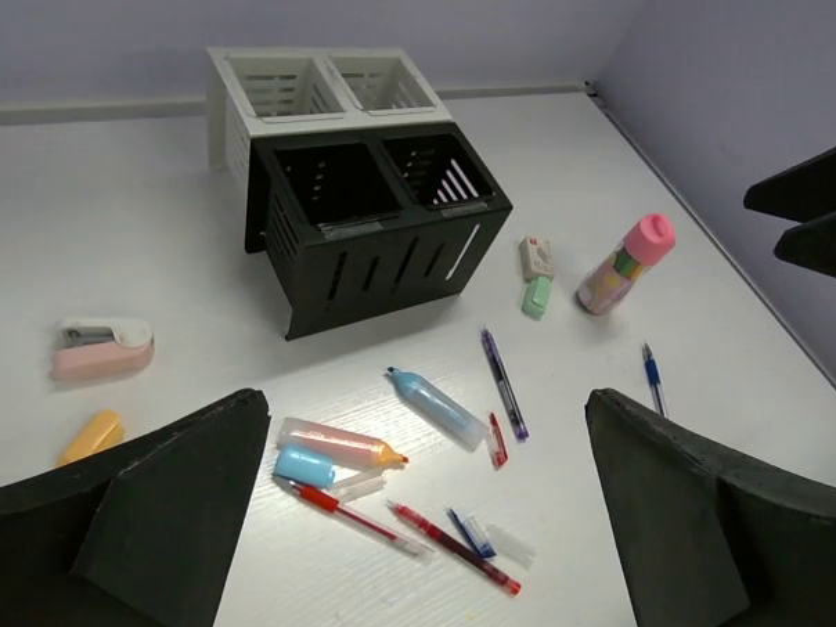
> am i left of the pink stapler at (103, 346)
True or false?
false
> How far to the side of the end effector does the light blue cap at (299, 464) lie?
left 10.3 centimeters
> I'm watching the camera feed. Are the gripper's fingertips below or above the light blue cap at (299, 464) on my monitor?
above
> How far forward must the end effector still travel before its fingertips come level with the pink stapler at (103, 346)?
16.1 centimeters
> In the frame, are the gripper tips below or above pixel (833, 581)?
above
